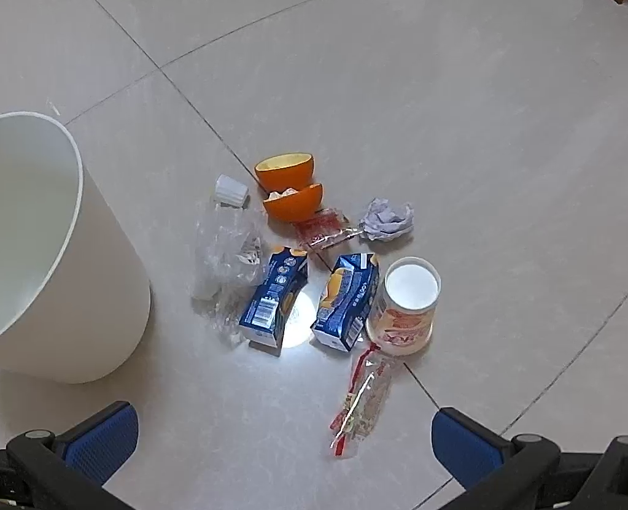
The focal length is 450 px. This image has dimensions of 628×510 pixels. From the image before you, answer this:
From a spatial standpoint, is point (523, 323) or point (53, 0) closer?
point (523, 323)

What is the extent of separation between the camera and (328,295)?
55.5 cm

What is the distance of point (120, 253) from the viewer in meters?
0.430

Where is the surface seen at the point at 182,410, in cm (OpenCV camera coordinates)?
(-16.0, 18.7, 51.8)

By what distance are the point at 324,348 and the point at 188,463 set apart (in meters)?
0.217

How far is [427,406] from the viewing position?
529 mm

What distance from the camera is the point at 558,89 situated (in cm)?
76.5

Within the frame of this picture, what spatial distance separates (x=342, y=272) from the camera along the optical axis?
0.558m

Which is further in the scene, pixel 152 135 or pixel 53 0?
pixel 53 0

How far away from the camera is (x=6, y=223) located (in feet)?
1.523

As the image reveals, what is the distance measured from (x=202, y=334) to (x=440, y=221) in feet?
1.172

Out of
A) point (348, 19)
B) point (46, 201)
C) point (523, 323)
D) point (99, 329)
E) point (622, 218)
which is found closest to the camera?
point (99, 329)

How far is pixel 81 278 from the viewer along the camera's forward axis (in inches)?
13.63

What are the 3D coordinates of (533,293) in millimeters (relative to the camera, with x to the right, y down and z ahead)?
(309, 47, 593)

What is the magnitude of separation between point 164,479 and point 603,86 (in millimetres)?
1063

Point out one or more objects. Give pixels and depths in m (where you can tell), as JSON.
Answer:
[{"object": "red wrapper", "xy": [323, 226], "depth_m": 0.595}, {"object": "paper cup", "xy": [404, 305], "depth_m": 0.435}, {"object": "crumpled paper ball", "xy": [387, 218], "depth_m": 0.597}, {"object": "crushed clear bottle", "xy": [225, 250]}, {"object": "clear wrapper", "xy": [363, 401]}]

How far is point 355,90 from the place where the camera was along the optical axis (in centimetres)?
72.9

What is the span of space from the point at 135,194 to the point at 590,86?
88.9 cm
